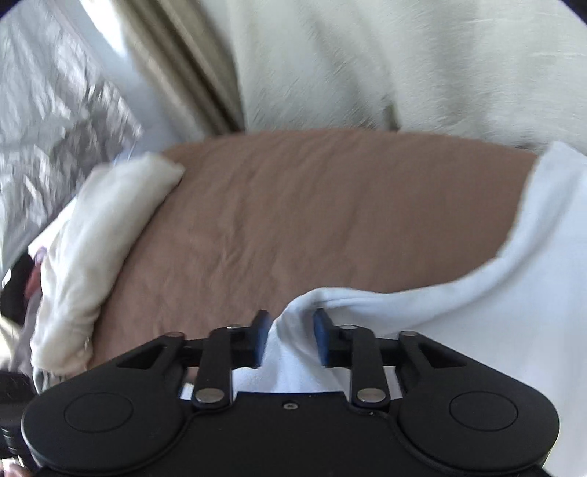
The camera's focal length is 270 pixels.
Of the point at (188, 357) and the point at (185, 73), the camera is farther from the point at (185, 73).
The z-distance from the camera to the point at (235, 333) is 3.6 inches.
The camera depth at the point at (181, 120) is 32.4 inches.
Between the point at (337, 451) and the point at (358, 365), the one that lies farther from the camera is the point at (358, 365).
